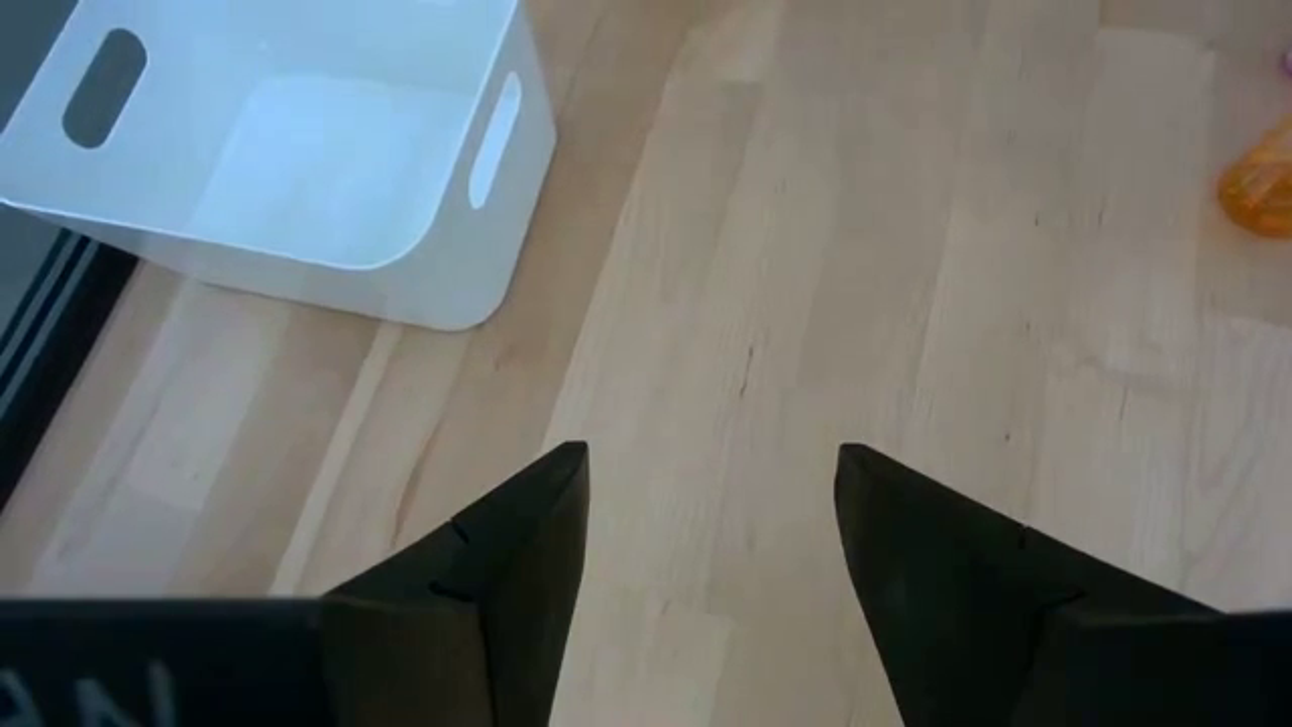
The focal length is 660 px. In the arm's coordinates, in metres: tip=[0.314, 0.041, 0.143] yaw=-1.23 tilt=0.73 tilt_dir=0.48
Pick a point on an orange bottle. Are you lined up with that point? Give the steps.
Orange bottle: pixel (1254, 190)
Spot straight below the gripper: (727, 562)
Offset right in the picture ≈ 0.210 m
Offset up in the picture ≈ 0.135 m
Picture right, in the arm's axes = (cos(yaw), sin(yaw)) = (cos(-1.23), sin(-1.23)) = (0.334, -0.942)
Picture up, in the arm's axes = (-sin(yaw), cos(yaw)) = (0.942, 0.334)
Move = offset right × picture right + offset up × picture up = 0.210 × (0.334, -0.942) + 0.135 × (0.942, 0.334) = (0.197, -0.153) m
New position = tip + move = (0.314, 0.041) + (0.197, -0.153) = (0.511, -0.112) m
Distance to move = √(0.197² + (-0.153)²) = 0.249 m
Lined up (within 0.02 m)? 0.249 ≥ 0.02, so no
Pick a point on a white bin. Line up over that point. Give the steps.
White bin: pixel (315, 168)
Spot straight below the gripper: (727, 562)
Offset right in the picture ≈ -0.201 m
Offset up in the picture ≈ 0.193 m
Picture right, in the arm's axes = (cos(yaw), sin(yaw)) = (cos(-1.23), sin(-1.23)) = (0.334, -0.942)
Picture up, in the arm's axes = (-sin(yaw), cos(yaw)) = (0.942, 0.334)
Move = offset right × picture right + offset up × picture up = -0.201 × (0.334, -0.942) + 0.193 × (0.942, 0.334) = (0.115, 0.254) m
New position = tip + move = (0.314, 0.041) + (0.115, 0.254) = (0.429, 0.295) m
Distance to move = √(0.115² + 0.254²) = 0.279 m
Lined up before moving (within 0.02 m)? 0.279 ≥ 0.02, so no
